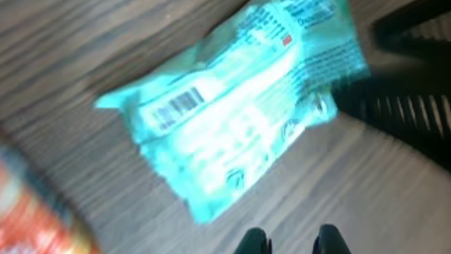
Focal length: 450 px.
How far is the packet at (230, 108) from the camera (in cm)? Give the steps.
Physical size ≈ 11.3 cm
Endpoints: (148, 163), (354, 28)
Apparent size = √((354 − 148)² + (163 − 28)²) = 246 px
Depth = focal length × physical size ÷ apparent size = 450 × 11.3 ÷ 246 = 20.7 cm
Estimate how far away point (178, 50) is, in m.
0.21
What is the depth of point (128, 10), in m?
0.20
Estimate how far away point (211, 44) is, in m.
0.21
